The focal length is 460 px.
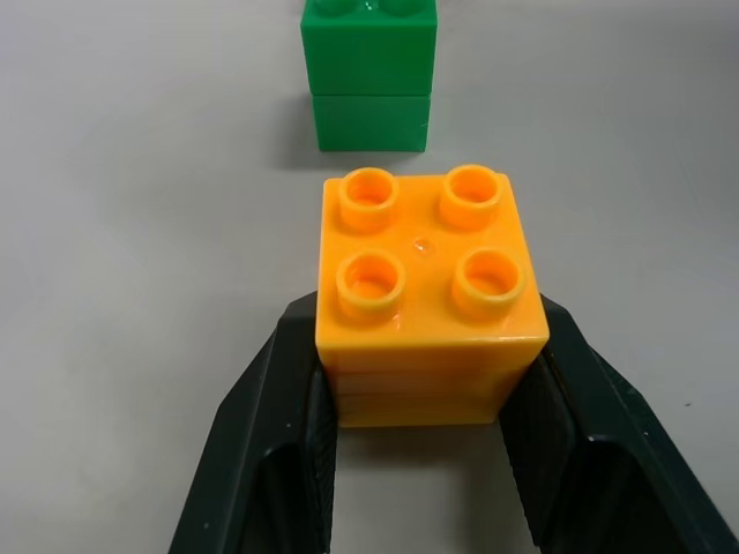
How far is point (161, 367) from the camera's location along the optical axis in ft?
0.311

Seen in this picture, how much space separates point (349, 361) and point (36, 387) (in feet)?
0.239

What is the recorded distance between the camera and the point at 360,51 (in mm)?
103

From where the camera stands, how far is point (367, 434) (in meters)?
0.082

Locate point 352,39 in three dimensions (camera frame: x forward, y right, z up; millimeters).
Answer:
(101, -4, 54)

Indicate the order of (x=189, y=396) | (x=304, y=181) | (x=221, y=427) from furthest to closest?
1. (x=304, y=181)
2. (x=189, y=396)
3. (x=221, y=427)

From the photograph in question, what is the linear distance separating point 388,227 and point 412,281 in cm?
1.1

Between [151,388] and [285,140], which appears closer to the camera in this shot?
[151,388]

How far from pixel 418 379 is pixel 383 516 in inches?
1.02

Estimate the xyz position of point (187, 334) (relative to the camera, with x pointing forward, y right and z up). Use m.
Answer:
(0.099, -0.040, -0.012)

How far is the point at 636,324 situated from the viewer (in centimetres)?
9.6

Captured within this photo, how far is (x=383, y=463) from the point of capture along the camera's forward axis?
0.081 m

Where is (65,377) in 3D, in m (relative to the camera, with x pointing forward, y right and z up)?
(0.095, -0.064, -0.021)

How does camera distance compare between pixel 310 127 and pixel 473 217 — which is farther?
pixel 310 127

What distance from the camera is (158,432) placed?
0.287 feet

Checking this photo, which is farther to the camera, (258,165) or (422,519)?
(258,165)

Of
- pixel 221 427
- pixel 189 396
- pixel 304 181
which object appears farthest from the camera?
pixel 304 181

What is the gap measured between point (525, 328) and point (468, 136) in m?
0.086

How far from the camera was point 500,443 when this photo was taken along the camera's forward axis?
0.081 meters

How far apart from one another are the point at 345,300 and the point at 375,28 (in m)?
0.068

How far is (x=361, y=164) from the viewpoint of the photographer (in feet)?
0.427

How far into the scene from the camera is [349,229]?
0.076 meters

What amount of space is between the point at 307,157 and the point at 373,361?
3.25 inches
